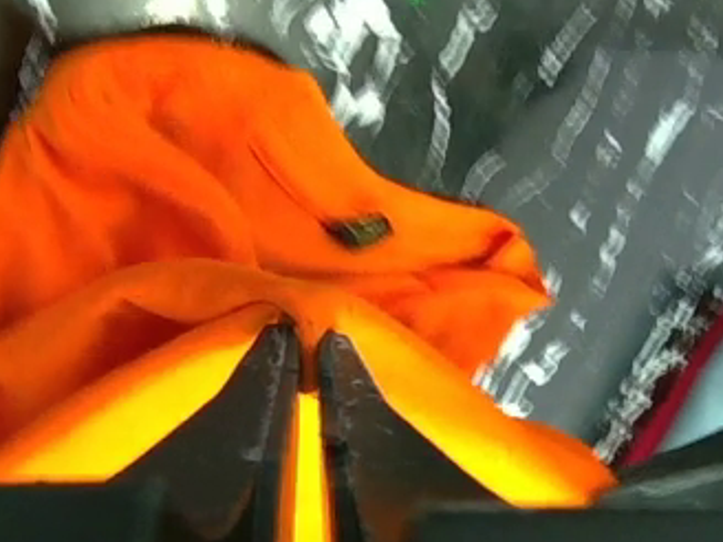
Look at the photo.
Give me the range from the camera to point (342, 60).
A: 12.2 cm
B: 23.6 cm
B
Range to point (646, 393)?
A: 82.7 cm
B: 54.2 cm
B
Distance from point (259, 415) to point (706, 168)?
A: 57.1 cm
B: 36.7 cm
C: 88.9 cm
B
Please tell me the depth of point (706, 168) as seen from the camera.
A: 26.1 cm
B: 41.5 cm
B
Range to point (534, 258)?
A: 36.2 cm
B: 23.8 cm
A
